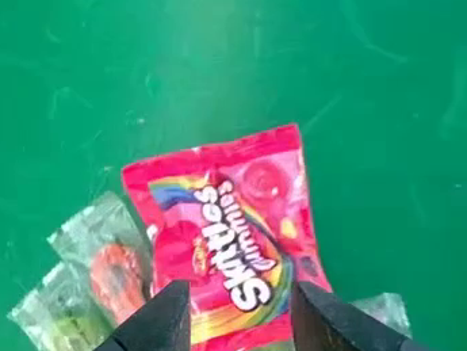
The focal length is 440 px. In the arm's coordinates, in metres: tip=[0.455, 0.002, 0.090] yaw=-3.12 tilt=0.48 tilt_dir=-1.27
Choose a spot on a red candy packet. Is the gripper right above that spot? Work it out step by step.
Red candy packet: at (219, 194)
Where the gripper would land: (261, 293)
Offset right in the picture: about -0.016 m
Offset up in the picture: about 0.040 m
Picture right, in the arm's axes = (cos(yaw), sin(yaw)) = (cos(-3.12), sin(-3.12)) = (-1.000, -0.022)
Picture up, in the arm's axes = (-sin(yaw), cos(yaw)) = (0.022, -1.000)
Move = offset right * picture right + offset up * picture up = -0.016 * (-1.000, -0.022) + 0.040 * (0.022, -1.000) = (0.017, -0.040) m
Target = tip + move = (0.455, 0.002) + (0.017, -0.040) = (0.472, -0.038) m
Length of the move = sqrt(0.017^2 + (-0.040)^2) = 0.043 m
Lined up (within 0.02 m)? 0.043 >= 0.02, so no
